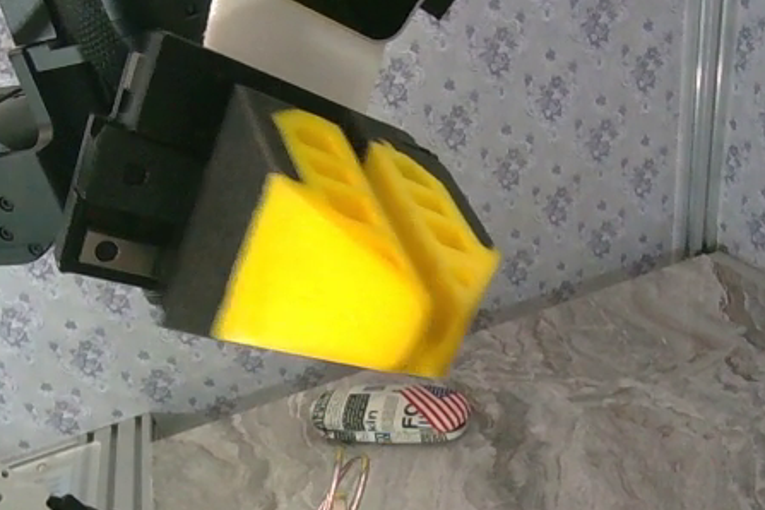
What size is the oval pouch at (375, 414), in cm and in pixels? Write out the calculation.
Physical size ≈ 16.0 cm
Opposite edges: (310, 414), (469, 414)
Size in pixels = 469 - 310 = 159 px
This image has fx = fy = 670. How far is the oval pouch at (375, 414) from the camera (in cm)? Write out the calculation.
Depth = focal length · physical size / size in pixels = 670 · 16.0 / 159 = 67.4 cm
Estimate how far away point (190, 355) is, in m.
0.79
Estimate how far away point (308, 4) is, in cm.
16.4
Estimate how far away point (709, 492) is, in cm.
53.4
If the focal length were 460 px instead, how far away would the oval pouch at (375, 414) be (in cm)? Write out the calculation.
Depth = focal length · physical size / size in pixels = 460 · 16.0 / 159 = 46.3 cm
